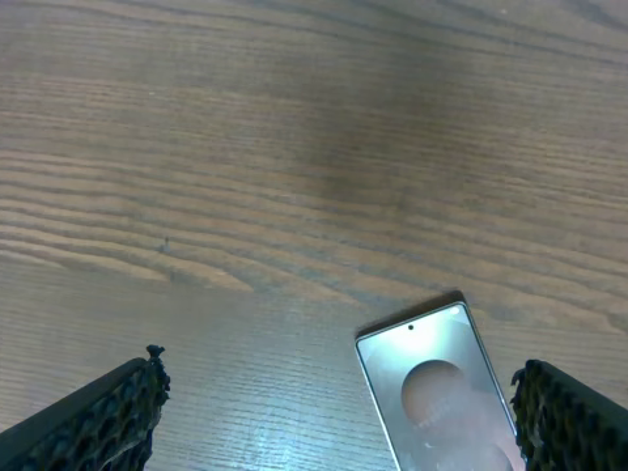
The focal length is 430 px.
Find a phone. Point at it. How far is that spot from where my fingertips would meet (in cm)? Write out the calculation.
Where the fingertips would meet: pixel (336, 386), depth ≈ 9.5 cm
Phone: pixel (432, 381), depth ≈ 27.2 cm
Ahead = object depth − fingertip depth = 27.2 − 9.5 = 17.7 cm
Right of the fingertips ≈ 6.0 cm
Down from the fingertips ≈ 6.0 cm
Distance = √(ahead² + right² + down²) = √(17.7² + 6.0² + 6.0²) = 19.6 cm
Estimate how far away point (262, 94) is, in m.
0.31
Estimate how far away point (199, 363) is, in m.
0.29
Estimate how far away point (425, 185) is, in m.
0.30
